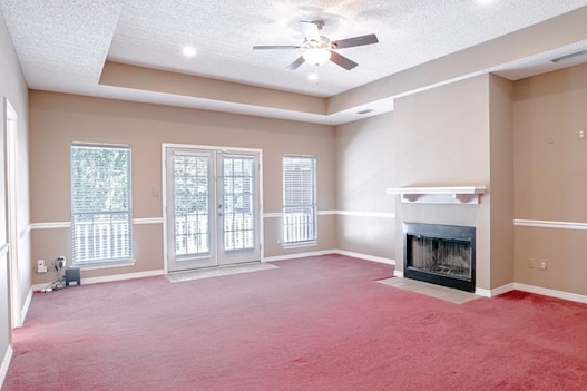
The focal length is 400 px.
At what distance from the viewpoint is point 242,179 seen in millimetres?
7286

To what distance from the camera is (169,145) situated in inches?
260

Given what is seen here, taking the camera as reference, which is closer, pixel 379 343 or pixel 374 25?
pixel 379 343

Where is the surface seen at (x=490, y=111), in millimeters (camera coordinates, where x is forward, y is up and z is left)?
(4782, 1032, -2438)

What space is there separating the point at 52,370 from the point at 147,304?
67.9 inches

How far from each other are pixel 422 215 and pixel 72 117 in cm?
521

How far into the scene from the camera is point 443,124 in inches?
209

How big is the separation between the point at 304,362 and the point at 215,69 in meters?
4.26

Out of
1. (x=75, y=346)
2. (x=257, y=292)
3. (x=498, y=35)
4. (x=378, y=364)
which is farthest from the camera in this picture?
(x=257, y=292)

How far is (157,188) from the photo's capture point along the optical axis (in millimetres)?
6515

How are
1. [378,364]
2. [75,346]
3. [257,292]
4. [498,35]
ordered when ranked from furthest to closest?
[257,292]
[498,35]
[75,346]
[378,364]

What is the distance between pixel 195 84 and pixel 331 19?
2737mm

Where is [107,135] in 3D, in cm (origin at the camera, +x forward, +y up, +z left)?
(615, 90, 278)

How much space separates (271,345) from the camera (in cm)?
343

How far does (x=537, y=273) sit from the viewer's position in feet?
15.9

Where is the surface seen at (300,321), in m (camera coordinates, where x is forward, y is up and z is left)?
(4.04, -1.29, -0.07)

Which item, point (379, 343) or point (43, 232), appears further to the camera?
point (43, 232)

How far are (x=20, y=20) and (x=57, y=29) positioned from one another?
0.86 feet

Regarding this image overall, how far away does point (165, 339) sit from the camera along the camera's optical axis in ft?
12.1

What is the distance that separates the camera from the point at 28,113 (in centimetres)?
559

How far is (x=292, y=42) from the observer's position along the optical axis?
15.6 ft

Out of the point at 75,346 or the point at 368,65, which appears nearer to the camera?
the point at 75,346

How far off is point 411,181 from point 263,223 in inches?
117
